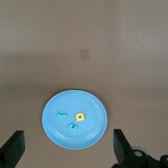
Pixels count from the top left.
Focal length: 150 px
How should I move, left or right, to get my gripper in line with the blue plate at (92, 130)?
Right
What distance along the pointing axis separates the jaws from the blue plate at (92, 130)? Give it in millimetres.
305 mm
